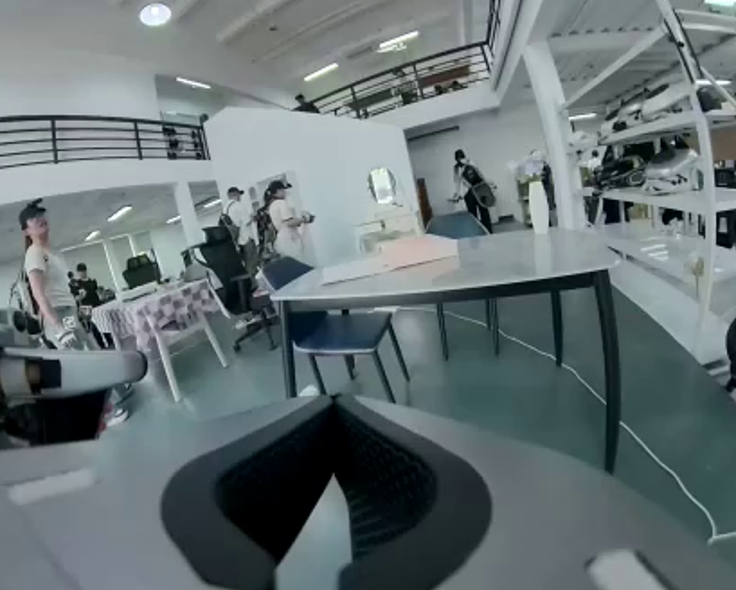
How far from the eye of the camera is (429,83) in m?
4.685

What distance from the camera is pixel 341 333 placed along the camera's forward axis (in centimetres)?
130.5

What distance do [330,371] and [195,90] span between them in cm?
777.5

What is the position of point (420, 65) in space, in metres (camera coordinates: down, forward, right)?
(-6.611, 6.335, 1.693)

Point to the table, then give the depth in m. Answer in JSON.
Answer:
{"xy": [483, 267], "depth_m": 0.802}

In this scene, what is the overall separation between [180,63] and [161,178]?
3099 mm

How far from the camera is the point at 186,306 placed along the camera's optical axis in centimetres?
168.6

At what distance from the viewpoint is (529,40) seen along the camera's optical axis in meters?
1.947

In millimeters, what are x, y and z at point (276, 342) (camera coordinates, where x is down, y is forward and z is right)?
(438, 2347, -814)

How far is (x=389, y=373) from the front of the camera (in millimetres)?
1662

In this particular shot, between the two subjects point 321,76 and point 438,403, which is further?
point 321,76

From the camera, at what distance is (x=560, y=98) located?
2.150 m

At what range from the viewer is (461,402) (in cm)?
128.3

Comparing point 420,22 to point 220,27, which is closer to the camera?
point 220,27

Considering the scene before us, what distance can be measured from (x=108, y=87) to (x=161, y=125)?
1316 millimetres

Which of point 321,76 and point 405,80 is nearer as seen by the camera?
point 405,80

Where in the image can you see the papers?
(396, 256)

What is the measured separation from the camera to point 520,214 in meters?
5.599

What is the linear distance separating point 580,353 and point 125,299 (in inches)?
126.94
